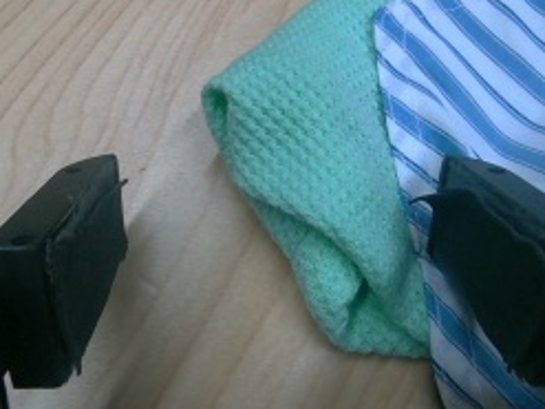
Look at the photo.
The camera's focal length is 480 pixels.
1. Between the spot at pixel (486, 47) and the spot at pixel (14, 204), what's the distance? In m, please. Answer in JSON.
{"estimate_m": 0.110}
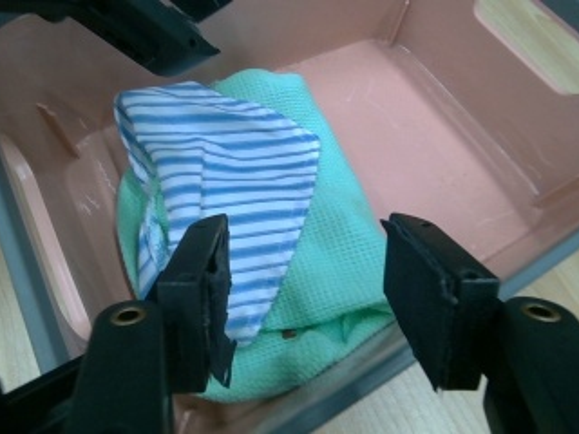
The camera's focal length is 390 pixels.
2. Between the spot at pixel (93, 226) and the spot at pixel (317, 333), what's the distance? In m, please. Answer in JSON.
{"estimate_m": 0.127}
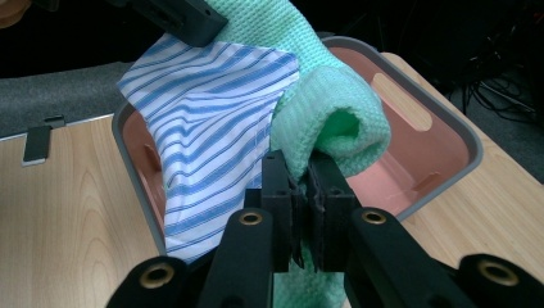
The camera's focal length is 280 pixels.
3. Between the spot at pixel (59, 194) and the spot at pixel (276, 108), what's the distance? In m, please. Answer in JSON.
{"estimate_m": 0.257}
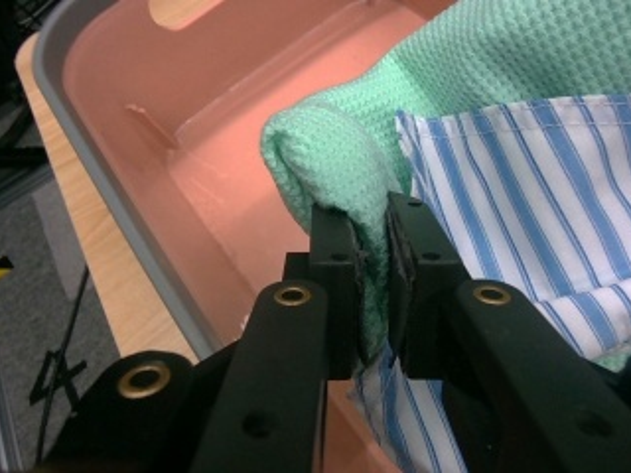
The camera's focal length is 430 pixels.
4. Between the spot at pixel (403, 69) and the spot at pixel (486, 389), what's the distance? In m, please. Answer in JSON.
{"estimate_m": 0.098}
